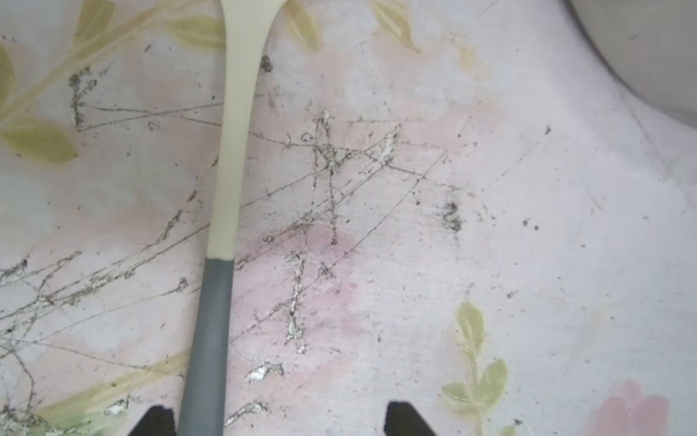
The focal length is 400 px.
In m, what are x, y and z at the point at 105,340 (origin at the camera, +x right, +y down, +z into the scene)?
(-0.105, 0.050, 0.158)

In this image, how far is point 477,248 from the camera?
207 mm

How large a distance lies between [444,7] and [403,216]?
0.09m

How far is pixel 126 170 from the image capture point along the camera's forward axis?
15.4 centimetres

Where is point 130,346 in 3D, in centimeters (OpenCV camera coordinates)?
(-9.5, 5.2, 16.1)

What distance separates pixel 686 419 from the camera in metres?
0.26

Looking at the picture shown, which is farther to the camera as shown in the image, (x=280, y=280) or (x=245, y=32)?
(x=280, y=280)

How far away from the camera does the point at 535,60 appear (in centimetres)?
20.6

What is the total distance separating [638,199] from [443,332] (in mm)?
120

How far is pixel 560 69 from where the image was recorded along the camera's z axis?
211mm

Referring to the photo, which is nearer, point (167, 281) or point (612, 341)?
point (167, 281)

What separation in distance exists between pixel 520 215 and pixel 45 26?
8.94 inches

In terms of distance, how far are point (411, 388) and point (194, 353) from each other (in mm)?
106

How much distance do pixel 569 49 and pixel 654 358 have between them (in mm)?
158

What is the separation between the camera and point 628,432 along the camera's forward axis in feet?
0.80

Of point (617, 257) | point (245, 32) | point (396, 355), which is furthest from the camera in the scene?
point (617, 257)

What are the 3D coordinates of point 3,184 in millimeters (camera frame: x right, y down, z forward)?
(-140, -12, 139)

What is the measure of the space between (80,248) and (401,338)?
150 millimetres

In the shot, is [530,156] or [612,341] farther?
[612,341]

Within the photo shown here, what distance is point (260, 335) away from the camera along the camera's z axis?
17.9 centimetres

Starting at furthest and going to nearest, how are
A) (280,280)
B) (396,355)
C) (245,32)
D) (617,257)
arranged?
(617,257) > (396,355) > (280,280) > (245,32)

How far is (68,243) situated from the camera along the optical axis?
0.15 meters

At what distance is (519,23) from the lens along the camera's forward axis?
202 mm
